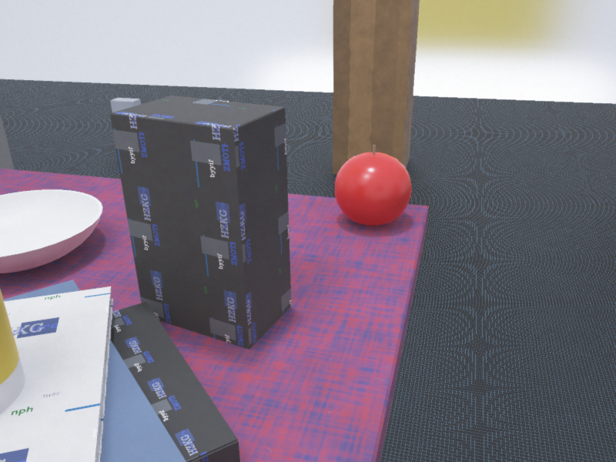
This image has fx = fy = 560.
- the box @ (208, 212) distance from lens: 367 mm.
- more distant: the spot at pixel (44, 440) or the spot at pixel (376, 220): The spot at pixel (376, 220).
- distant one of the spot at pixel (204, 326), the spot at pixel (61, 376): The spot at pixel (204, 326).
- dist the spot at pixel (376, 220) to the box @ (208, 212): 239 mm.
